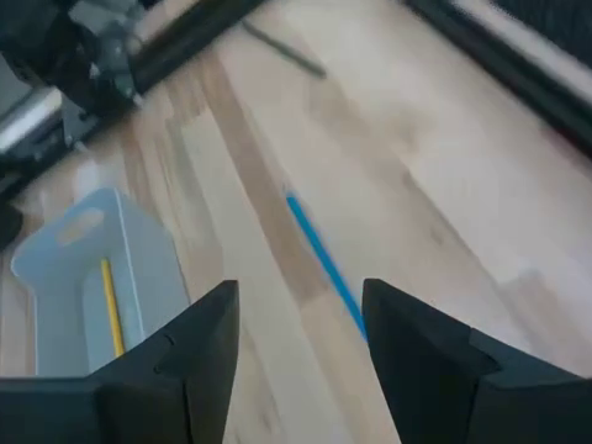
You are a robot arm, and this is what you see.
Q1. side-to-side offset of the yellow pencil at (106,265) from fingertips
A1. Left by 17.8cm.

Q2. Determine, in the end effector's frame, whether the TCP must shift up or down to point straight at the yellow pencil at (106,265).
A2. Down.

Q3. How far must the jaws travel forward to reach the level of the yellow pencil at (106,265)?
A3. 28.5cm.

